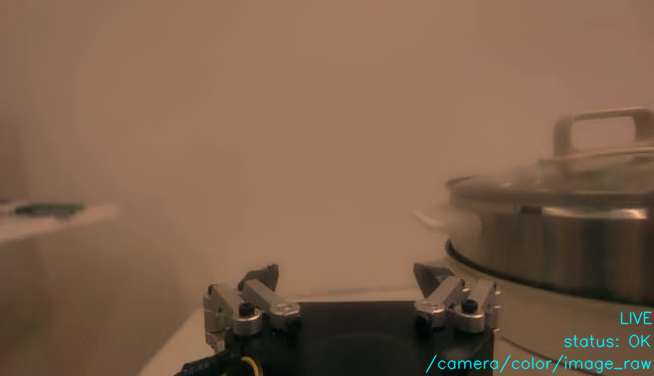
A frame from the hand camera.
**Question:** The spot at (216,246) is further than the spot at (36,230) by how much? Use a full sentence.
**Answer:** Behind the spot at (36,230), at a greater camera distance, sits the spot at (216,246), by 265 mm.

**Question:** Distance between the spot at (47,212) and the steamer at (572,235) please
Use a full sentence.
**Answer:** The 3D distance between the spot at (47,212) and the steamer at (572,235) comes to 551 mm.

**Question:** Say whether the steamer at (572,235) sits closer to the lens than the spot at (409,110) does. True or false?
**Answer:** True.

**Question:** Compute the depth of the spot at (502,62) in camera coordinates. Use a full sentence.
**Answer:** In camera coordinates, the spot at (502,62) has a depth of 617 mm.

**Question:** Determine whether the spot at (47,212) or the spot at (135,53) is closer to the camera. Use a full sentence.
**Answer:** In the depth comparison of the spot at (47,212) and the spot at (135,53), the closer one is the spot at (47,212).

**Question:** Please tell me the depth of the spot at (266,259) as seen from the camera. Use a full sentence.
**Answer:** In this image, the depth of the spot at (266,259) is roughly 644 mm.

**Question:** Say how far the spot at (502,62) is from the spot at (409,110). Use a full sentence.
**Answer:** The distance of the spot at (502,62) from the spot at (409,110) is about 194 mm.

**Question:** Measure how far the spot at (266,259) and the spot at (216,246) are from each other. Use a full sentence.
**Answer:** Taking depth into account, the spot at (266,259) and the spot at (216,246) are 98 mm apart.

